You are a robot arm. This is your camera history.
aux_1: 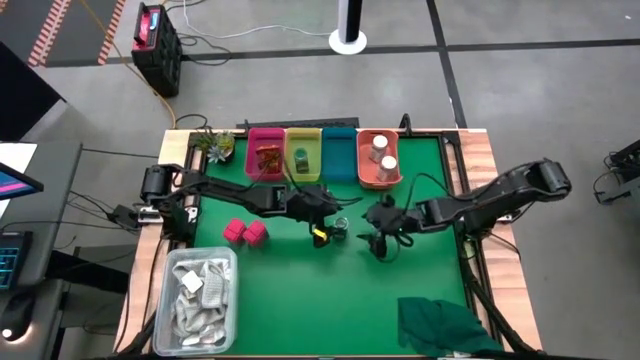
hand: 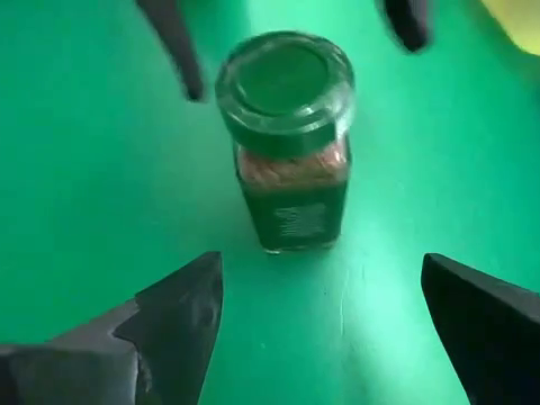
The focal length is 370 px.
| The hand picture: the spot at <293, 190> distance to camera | 0.134 metres |
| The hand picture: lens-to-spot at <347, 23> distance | 0.279 metres |
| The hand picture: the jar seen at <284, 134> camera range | 0.108 metres |
